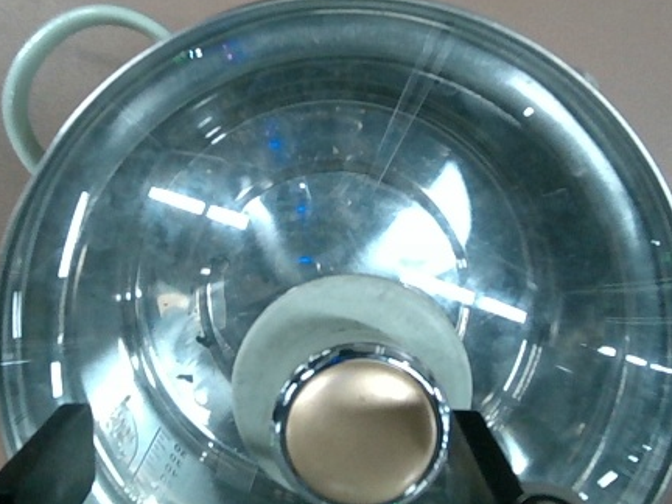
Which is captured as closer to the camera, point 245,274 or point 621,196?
point 621,196

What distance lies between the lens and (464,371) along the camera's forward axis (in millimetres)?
172

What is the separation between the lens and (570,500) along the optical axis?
11.6 centimetres

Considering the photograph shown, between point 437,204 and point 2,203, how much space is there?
236 millimetres

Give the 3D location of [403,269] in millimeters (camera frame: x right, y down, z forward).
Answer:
(33, 8, 303)

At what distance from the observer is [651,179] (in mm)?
196

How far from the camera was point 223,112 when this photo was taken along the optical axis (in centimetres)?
21.8

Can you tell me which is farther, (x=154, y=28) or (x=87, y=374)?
(x=87, y=374)

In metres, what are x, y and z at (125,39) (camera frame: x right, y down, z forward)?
(-0.115, -0.116, 0.316)

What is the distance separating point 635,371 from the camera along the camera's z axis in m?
0.219

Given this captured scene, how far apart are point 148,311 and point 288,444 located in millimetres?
130

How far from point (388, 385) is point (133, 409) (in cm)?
13.9

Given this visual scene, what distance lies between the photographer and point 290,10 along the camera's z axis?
18.5 cm

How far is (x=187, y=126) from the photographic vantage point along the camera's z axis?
0.213 meters

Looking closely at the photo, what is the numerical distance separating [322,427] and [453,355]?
0.147ft

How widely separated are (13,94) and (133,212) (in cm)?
5.8

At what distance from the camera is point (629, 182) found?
0.662 ft

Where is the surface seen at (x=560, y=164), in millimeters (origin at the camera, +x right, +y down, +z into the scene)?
(79, -31, 215)

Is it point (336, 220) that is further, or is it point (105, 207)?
point (336, 220)

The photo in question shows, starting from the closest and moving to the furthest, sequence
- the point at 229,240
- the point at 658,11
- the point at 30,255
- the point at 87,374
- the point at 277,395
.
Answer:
1. the point at 277,395
2. the point at 30,255
3. the point at 87,374
4. the point at 229,240
5. the point at 658,11

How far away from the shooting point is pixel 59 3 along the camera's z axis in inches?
12.24

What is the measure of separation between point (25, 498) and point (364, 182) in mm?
205

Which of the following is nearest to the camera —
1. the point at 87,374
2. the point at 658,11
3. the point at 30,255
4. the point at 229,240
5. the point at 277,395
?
the point at 277,395
